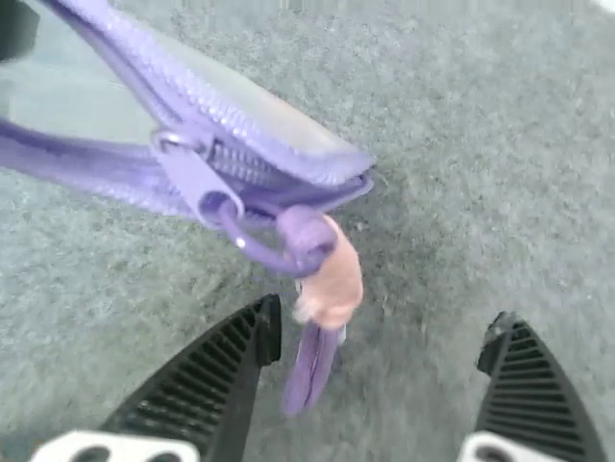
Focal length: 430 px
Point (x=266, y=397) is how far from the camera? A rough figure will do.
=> 9 inches.
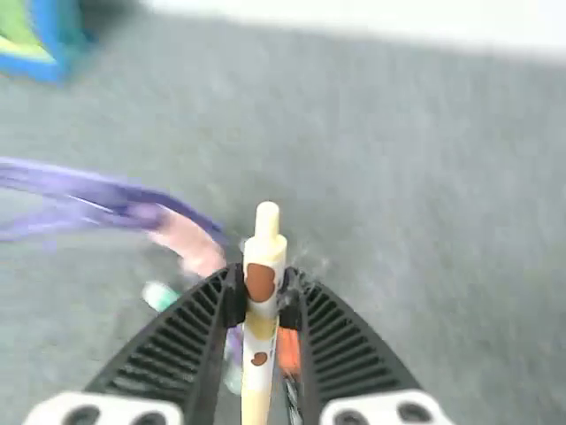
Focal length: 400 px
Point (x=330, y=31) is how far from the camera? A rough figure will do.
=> 19 inches.
